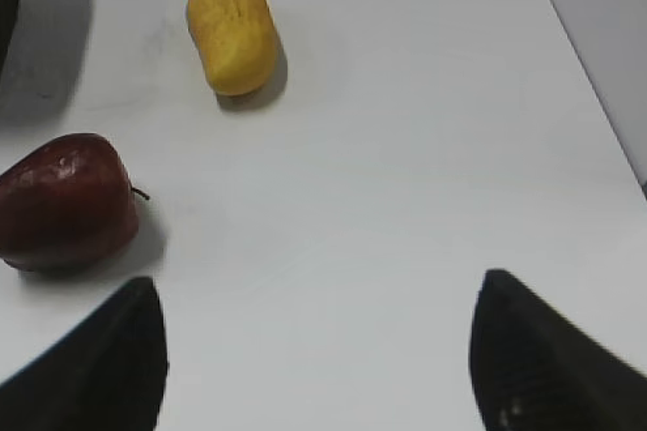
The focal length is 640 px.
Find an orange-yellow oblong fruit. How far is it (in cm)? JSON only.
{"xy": [232, 30], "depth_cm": 44.3}
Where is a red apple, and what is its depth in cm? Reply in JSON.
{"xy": [56, 201], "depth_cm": 33.6}
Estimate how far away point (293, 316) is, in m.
0.361
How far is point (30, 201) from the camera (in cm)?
33.4
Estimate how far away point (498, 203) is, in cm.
40.8
